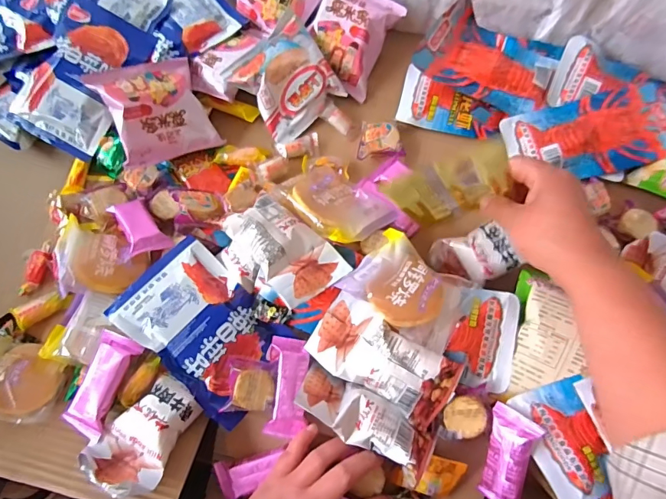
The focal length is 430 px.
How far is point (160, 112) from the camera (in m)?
0.468
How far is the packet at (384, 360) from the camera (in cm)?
40.2
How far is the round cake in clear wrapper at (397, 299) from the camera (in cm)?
40.7
